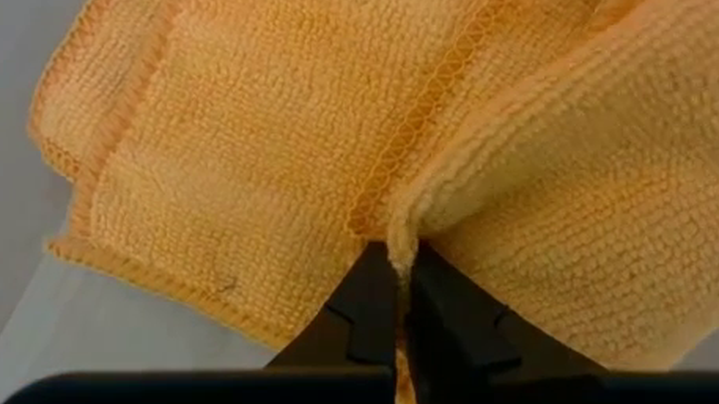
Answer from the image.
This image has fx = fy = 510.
how far away is the spot at pixel [652, 98] from the camera in this shot
Use m.
Answer: 0.089m.
How much distance separates the camera from the spot at pixel [387, 71] (m)?
Answer: 0.108m.
Please verify whether the lens is less than 0.07m from the spot at pixel [641, 357].
Answer: No.
Depth to the spot at pixel [10, 351], please. Use m.
Answer: 0.116m.
Range to the spot at pixel [611, 118] (m)?
Answer: 0.090m.
Verify: the spot at pixel [181, 274] has smaller depth from the camera than the spot at pixel [619, 58].
Answer: No.
need distance the spot at pixel [387, 71] to the spot at pixel [652, 98]
Use m.
Answer: 0.050m.
